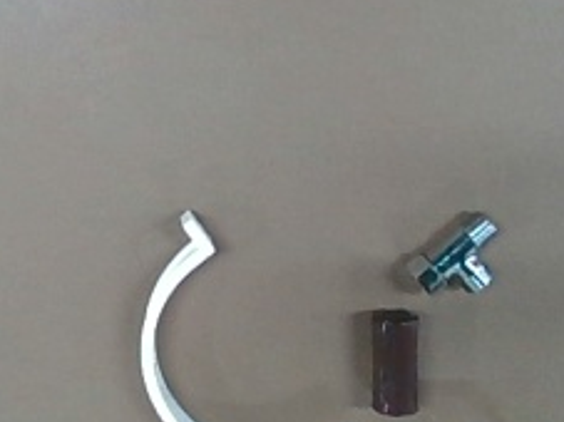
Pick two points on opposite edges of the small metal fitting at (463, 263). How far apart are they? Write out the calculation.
Physical size ≈ 4.3 cm
Endpoints: (443, 237), (484, 290)
Size in the image = √((484 - 443)² + (290 - 237)²) = 67 px
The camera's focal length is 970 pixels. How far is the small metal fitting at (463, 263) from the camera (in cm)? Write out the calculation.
Depth = focal length × physical size / size in the image = 970 × 4.3 / 67 = 62.3 cm
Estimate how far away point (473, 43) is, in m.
0.60
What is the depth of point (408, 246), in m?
0.61
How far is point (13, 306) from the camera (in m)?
0.62
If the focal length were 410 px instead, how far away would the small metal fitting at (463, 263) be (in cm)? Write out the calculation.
Depth = focal length × physical size / size in the image = 410 × 4.3 / 67 = 26.3 cm
